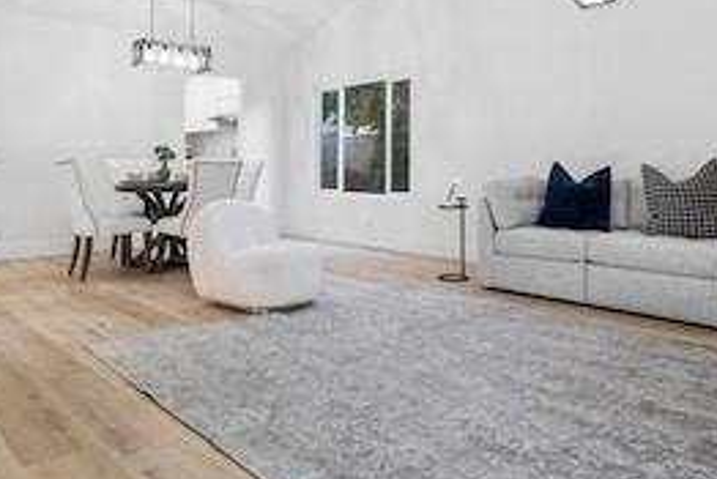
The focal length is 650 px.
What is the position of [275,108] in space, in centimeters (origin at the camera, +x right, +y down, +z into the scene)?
(-102, -171, 808)

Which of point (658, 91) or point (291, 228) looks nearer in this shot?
point (658, 91)

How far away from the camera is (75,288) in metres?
4.87

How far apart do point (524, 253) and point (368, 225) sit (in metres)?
2.84

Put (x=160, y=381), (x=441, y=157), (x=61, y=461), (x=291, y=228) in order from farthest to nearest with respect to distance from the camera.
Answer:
(x=291, y=228) → (x=441, y=157) → (x=160, y=381) → (x=61, y=461)

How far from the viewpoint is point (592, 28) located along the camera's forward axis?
4925mm

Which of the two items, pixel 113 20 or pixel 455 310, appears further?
pixel 113 20

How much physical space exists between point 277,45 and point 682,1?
4.94 meters

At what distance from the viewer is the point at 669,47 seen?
4.54 m

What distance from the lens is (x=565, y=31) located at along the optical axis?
16.7 feet

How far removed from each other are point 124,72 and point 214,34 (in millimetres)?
1164

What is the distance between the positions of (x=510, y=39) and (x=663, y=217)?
2177mm

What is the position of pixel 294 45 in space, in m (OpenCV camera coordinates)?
(-0.78, -2.48, 7.95)

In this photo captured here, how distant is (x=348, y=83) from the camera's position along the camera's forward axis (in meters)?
7.23

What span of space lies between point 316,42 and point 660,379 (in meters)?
5.95

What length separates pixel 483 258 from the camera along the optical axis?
4732 millimetres

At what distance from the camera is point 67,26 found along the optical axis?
6.61 metres

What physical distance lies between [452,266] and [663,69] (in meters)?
2.40

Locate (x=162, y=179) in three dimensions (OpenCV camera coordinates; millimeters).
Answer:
(-1699, -575, 5741)

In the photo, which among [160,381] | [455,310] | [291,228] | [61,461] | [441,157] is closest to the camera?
[61,461]

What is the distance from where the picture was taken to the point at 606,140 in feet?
16.1

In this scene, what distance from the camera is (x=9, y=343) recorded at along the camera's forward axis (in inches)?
135
